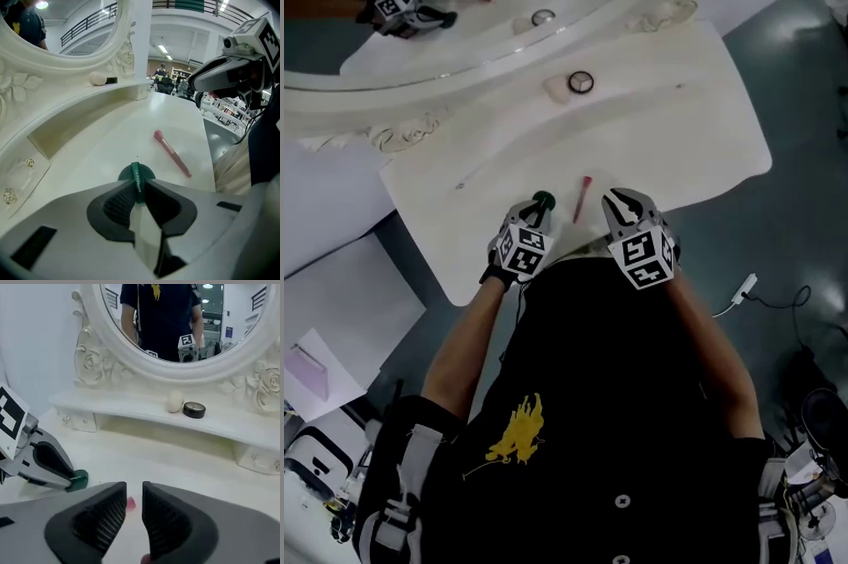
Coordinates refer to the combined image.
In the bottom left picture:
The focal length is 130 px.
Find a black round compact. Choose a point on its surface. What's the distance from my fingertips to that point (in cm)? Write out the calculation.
Where the fingertips would meet: at (125, 479), depth ≈ 10.7 cm
Black round compact: at (195, 408), depth ≈ 26.3 cm
Ahead = object depth - fingertip depth = 26.3 - 10.7 = 15.6 cm
Right of the fingertips ≈ 13.8 cm
Down from the fingertips ≈ -7.3 cm
Straight-line distance = √(ahead² + right² + down²) = √(15.6² + 13.8² + (-7.3)²) = 22.1 cm
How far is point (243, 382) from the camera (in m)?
0.26
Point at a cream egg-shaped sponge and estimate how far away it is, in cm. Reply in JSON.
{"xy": [174, 401], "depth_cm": 27.6}
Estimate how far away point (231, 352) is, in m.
0.24
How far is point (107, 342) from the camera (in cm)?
33.0
